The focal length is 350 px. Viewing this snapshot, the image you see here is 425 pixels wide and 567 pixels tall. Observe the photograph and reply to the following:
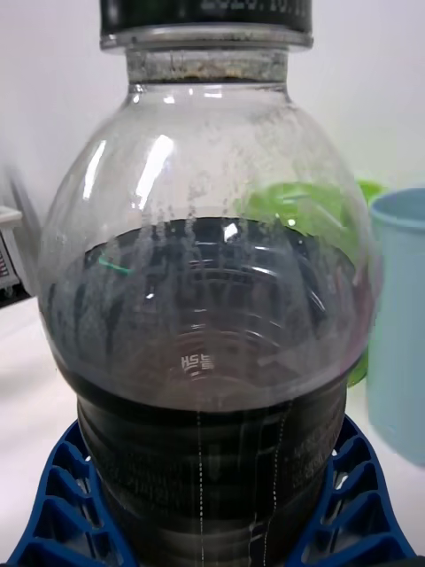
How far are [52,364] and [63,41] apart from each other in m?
0.74

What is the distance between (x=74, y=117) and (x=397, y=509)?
1004 mm

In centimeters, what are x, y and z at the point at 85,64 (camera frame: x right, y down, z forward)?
(-27.5, -49.4, 76.6)

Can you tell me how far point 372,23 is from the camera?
1.141 ft

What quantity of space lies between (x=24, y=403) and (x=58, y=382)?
0.05m

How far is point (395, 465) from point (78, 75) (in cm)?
94.8

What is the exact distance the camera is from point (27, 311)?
0.77m

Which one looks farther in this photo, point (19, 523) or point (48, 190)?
point (48, 190)

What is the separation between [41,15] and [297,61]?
0.75m

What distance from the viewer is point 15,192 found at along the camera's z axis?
1.59m

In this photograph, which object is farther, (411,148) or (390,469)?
(411,148)

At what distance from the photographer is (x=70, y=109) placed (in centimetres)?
89.5

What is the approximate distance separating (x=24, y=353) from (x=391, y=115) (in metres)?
0.64

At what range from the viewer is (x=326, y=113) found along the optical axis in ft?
1.35

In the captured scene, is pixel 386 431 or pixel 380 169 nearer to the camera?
pixel 386 431

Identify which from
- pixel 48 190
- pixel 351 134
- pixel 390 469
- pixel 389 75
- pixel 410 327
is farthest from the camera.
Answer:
pixel 48 190

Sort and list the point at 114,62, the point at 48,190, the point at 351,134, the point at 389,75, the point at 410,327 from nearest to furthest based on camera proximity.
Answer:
1. the point at 410,327
2. the point at 389,75
3. the point at 351,134
4. the point at 114,62
5. the point at 48,190

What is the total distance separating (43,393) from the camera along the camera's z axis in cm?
48.9

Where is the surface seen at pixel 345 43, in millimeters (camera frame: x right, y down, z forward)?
(148, -261, 371)

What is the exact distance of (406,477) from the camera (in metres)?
0.30

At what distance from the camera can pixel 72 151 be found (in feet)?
3.24

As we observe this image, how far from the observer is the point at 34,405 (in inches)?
18.40

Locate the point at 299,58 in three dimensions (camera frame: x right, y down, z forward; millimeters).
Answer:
(109, -274, 413)
